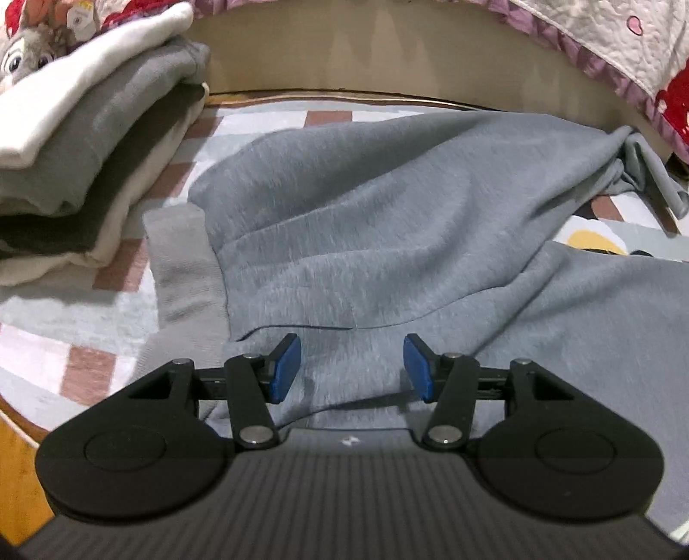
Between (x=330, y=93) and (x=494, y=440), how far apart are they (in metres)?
0.56

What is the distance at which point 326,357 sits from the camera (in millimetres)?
205

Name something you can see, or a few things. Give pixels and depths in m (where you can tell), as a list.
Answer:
- beige panel (387, 51): 0.428 m
- plush toy (26, 47)
- quilted cloth (603, 38)
- grey sweatshirt (387, 224): 0.288 m

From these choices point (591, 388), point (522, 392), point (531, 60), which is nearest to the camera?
point (522, 392)

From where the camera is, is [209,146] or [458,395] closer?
[458,395]

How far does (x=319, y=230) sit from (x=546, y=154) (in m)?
0.35

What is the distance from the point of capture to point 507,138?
1.302 feet

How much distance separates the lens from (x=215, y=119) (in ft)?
1.48

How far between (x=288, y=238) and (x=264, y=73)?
15.60 inches

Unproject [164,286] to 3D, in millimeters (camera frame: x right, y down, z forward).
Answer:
(-146, 13, 225)

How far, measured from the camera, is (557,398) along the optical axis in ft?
0.24

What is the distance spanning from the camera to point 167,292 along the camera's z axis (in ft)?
0.73

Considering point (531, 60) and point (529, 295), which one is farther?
point (531, 60)

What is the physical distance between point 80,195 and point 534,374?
1.111 ft

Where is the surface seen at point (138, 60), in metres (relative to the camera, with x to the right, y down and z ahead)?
(-0.222, -0.223, 0.231)

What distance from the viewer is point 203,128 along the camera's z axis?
1.424 feet

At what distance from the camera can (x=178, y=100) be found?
35.0cm

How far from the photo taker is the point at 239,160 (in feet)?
0.86
